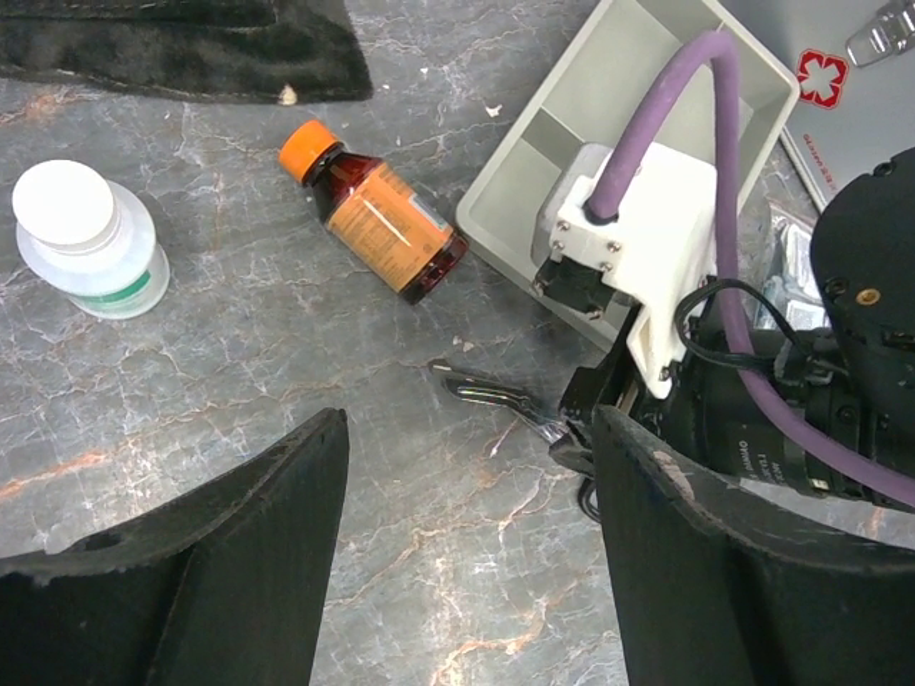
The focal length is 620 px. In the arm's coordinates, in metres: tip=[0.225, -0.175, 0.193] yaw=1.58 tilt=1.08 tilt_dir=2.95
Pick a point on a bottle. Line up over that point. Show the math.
Bottle: at (405, 242)
Where the gripper would land: (351, 435)
Gap right in the picture ≈ 0.017 m
Gap up in the picture ≈ 0.090 m
Picture right, in the arm's axes = (cos(yaw), sin(yaw)) = (cos(1.58), sin(1.58)) = (-0.009, 1.000)
Picture up, in the arm's axes = (-sin(yaw), cos(yaw)) = (-1.000, -0.009)
Move = gap right * picture right + gap up * picture up = 0.017 * (-0.009, 1.000) + 0.090 * (-1.000, -0.009) = (-0.090, 0.016) m
New position = tip + move = (0.225, -0.175) + (-0.090, 0.016) = (0.135, -0.159) m
Distance to move = sqrt((-0.090)^2 + 0.016^2) = 0.091 m
Lined up before moving (within 0.02 m)? 0.091 >= 0.02, so no
